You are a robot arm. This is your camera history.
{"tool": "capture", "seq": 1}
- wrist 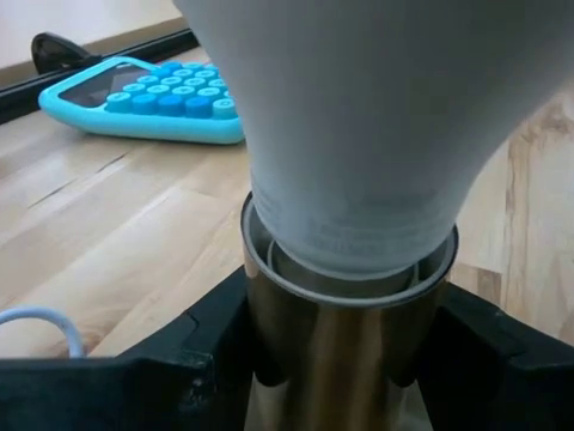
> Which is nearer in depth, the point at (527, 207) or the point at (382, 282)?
point at (382, 282)
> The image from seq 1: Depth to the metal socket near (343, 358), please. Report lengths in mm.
69
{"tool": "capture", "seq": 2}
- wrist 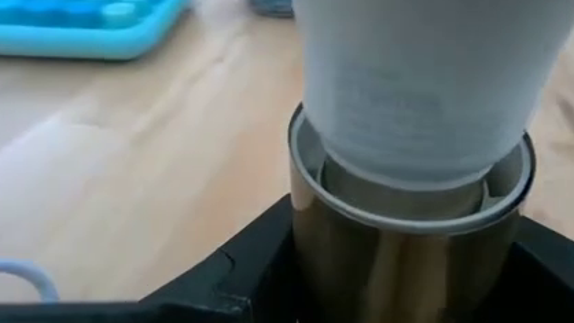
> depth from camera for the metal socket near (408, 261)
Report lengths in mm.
63
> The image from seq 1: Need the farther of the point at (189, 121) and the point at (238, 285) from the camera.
point at (189, 121)
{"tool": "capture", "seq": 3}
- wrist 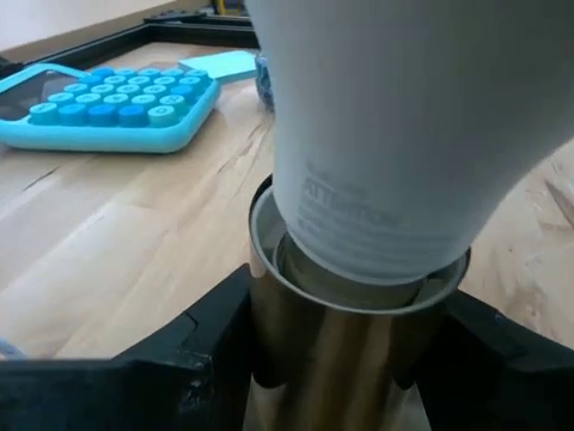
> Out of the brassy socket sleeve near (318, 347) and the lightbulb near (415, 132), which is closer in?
lightbulb
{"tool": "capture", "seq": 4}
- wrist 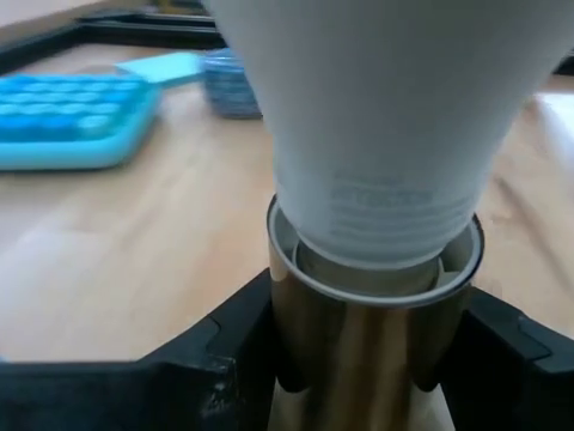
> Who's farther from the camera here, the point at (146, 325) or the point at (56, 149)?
point at (56, 149)
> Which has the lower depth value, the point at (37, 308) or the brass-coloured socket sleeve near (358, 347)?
brass-coloured socket sleeve near (358, 347)
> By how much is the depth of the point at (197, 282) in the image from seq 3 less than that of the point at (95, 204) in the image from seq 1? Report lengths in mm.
50
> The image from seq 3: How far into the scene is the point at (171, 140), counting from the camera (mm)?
237
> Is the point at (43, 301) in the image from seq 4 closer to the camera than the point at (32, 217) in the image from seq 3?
Yep
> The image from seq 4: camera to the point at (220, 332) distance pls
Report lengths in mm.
68
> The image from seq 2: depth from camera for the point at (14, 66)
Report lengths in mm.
249
